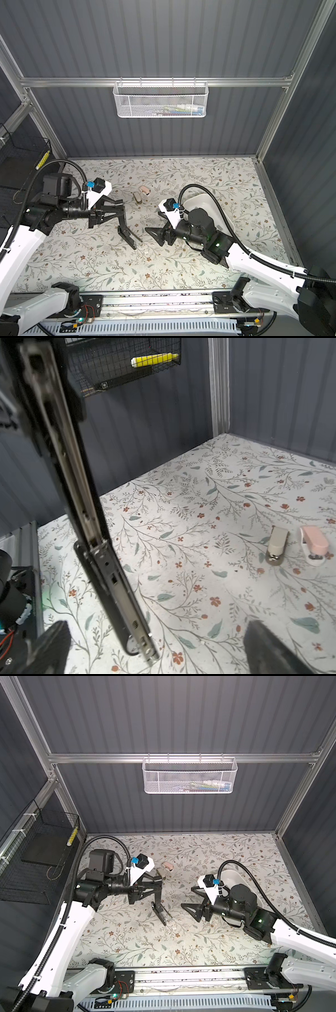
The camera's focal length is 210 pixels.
Distance of the small pink stapler seen at x=312, y=542 from the gripper fingertips? Answer in inches. Answer in a sentence.
Answer: The small pink stapler seen at x=312, y=542 is 13.1 in away.
